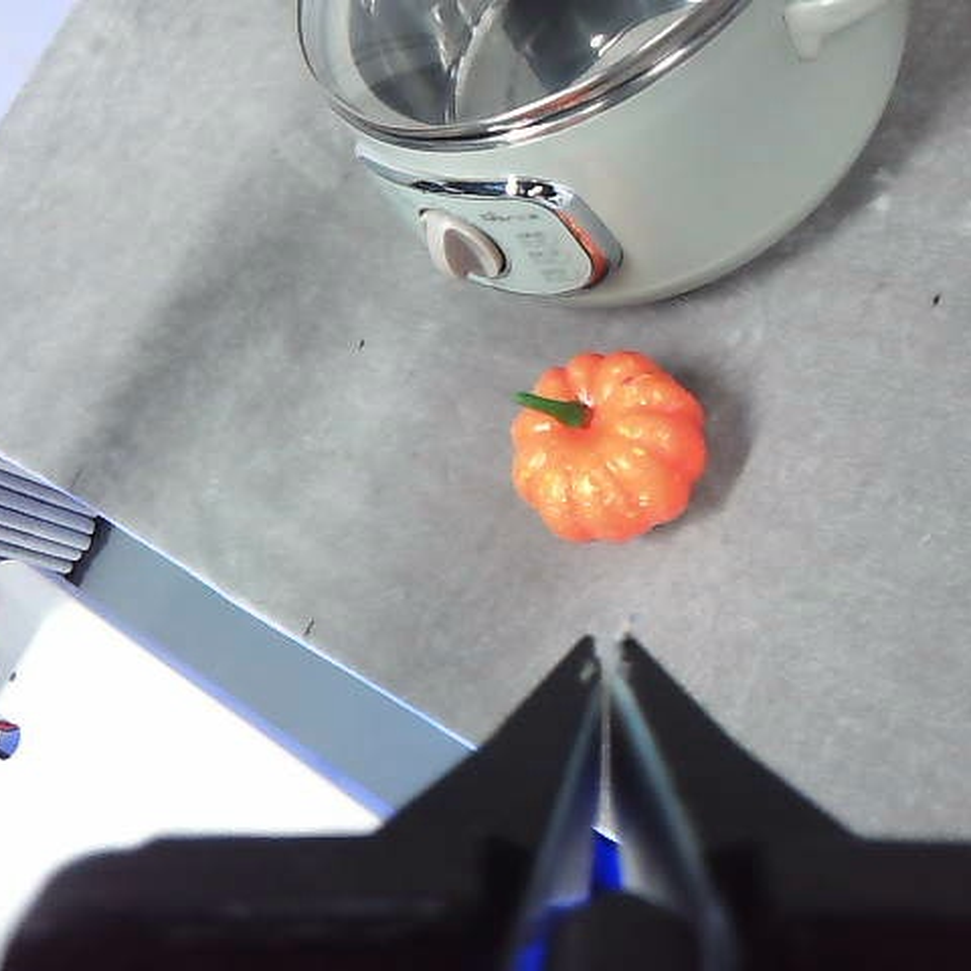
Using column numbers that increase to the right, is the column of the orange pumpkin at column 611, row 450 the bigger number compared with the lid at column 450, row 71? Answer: Yes
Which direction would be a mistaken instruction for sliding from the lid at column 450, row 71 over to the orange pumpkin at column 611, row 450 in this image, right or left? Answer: Left
